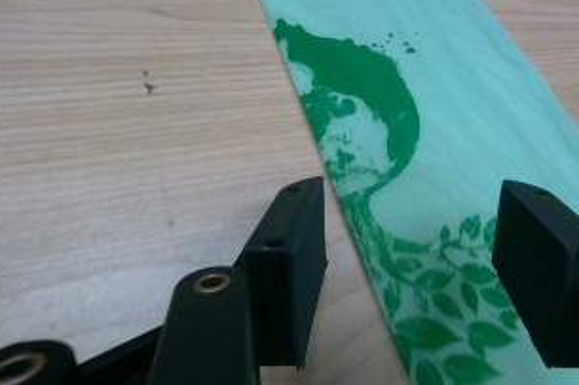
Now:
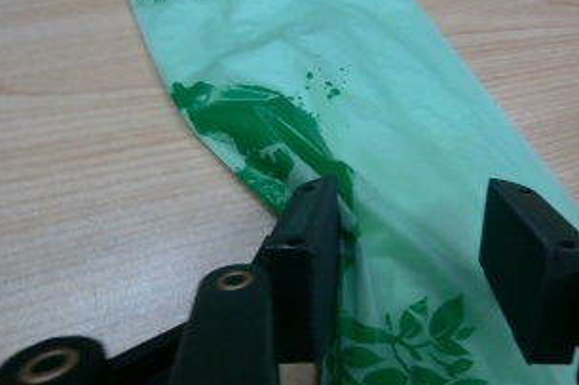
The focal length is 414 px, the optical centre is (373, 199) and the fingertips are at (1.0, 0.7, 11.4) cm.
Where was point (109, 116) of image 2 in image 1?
[243, 40]
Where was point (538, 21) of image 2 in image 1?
[575, 11]
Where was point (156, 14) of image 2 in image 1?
out of view
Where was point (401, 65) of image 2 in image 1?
[463, 34]
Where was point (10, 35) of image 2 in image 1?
out of view
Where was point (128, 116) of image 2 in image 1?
[258, 42]
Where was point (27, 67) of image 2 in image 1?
out of view
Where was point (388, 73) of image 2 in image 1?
[453, 39]
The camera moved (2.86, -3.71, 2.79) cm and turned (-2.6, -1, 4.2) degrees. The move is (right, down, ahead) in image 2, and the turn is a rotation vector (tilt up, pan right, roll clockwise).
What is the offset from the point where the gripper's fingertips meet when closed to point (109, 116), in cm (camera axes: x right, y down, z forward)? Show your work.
Match in image 1: (243, 40)
Lens distortion: small
Corrected for the turn = (243, 40) rotated by (2.6, 1, -4.2) degrees = (237, 29)
Disparity in x = 237 − 109 = 128 px
Pixels from centre = 237 − 373 = -136 px
Depth = (focal length × move right − pixels from centre × move ahead) ÷ disparity = (414 × 2.86 − (-136) × 2.79) ÷ 128 = (1184.04 − (-379.44)) ÷ 128 = 1563.48 ÷ 128 = 12.2 cm
Right of the camera = (x − centre x) × depth ÷ focal length = (109 − 373) × 12.2 ÷ 414 = -7.8 cm
Down from the camera = (y − centre y) × depth ÷ focal length = (116 − 199) × 12.2 ÷ 414 = -2.4 cm
From the fingertips = (right, down, depth) − fingertips = (-7.8, -2.4, 12.2) − (1.0, 0.7, 11.4) = (-8.8, -3.1, 0.8) cm
Is that point where the fingertips would close? no
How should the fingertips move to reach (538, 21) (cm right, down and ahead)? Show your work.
Match in image 1: (575, 11)
Lens distortion: small
Corrected for the turn = (575, 11) rotated by (2.6, 1, -4.2) degrees = (573, -29)
Disparity in y = -29 − 21 = -50 px
Pixels from centre = -29 − 199 = -228 px
Depth = (focal length × move down − pixels from centre × move ahead) ÷ disparity = (414 × (-3.71) − (-228) × 2.79) ÷ (-50) = (-1535.94 − (-636.12)) ÷ (-50) = -899.82 ÷ (-50) = 18.0 cm
Right of the camera = (x − centre x) × depth ÷ focal length = (538 − 373) × 18.0 ÷ 414 = 7.2 cm
Down from the camera = (y − centre y) × depth ÷ focal length = (21 − 199) × 18.0 ÷ 414 = -7.7 cm
From the fingertips = (right, down, depth) − fingertips = (7.2, -7.7, 18.0) − (1.0, 0.7, 11.4) = (6.2, -8.4, 6.6) cm
Is that point where the fingertips would close? no
